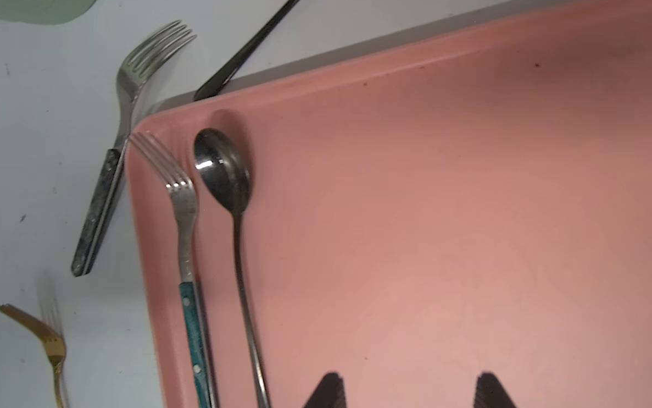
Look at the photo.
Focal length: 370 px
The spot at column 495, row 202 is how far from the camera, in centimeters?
around 18.7 centimetres
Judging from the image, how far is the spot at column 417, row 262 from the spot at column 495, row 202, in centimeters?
around 5.6 centimetres
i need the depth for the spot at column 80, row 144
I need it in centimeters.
around 35.3 centimetres
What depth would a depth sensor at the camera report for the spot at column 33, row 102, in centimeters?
around 37.5 centimetres
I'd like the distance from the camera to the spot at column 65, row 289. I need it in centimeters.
around 38.2 centimetres
